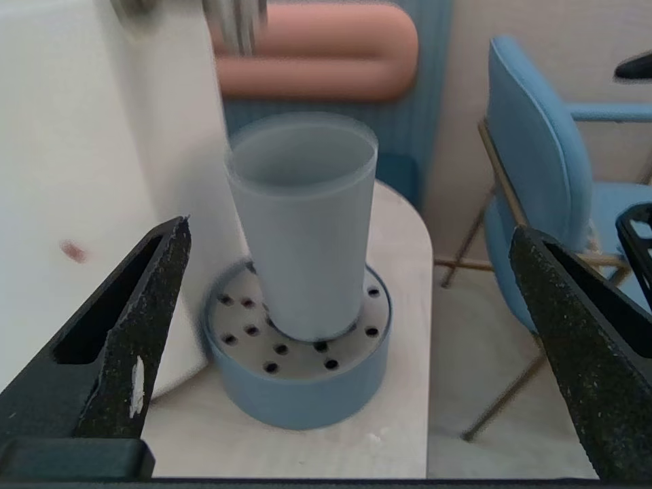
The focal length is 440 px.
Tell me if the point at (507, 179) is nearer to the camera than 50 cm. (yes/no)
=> no
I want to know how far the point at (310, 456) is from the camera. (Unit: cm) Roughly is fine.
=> 27
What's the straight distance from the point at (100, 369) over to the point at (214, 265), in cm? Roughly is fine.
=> 23
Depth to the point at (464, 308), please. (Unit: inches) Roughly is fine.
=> 55
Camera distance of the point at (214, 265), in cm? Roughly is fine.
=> 30
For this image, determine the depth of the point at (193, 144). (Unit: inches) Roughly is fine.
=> 10
